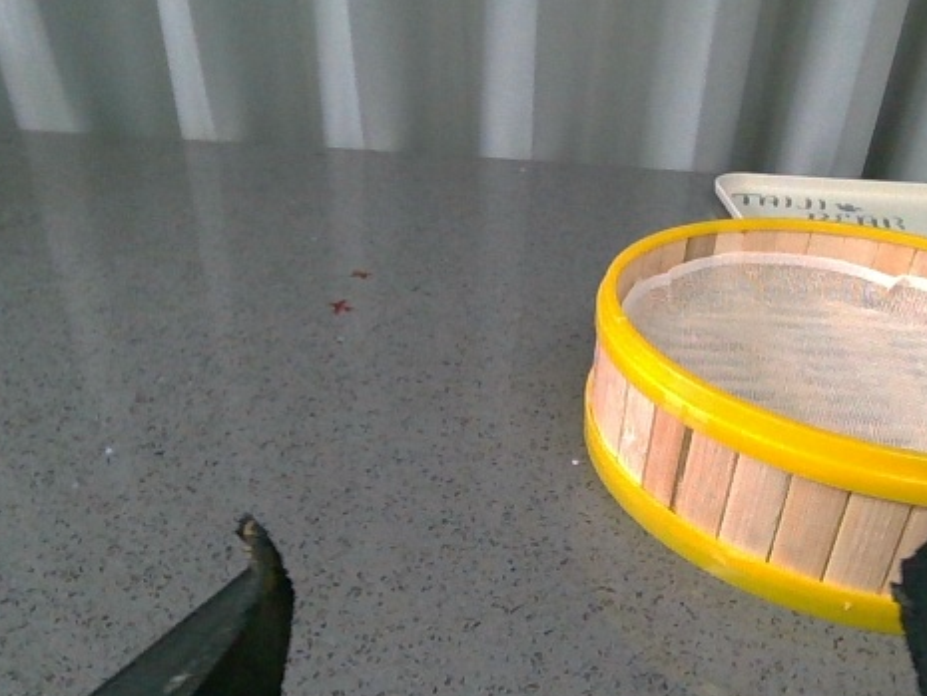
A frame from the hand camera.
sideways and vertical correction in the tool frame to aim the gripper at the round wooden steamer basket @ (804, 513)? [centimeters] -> Right by 8.1 centimeters; down by 8.1 centimeters.
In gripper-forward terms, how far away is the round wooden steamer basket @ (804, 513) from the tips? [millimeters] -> About 122 millimeters.
